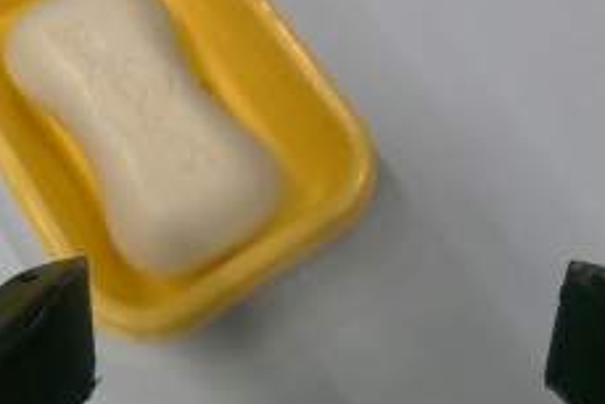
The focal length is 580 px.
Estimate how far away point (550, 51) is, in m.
0.212
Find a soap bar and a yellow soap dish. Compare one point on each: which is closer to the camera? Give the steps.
Soap bar: pixel (183, 167), depth ≈ 15.1 cm
Yellow soap dish: pixel (254, 67), depth ≈ 18.3 cm
Depths: 15.1 < 18.3
Closer: soap bar
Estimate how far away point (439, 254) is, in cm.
19.4
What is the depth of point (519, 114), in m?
0.206
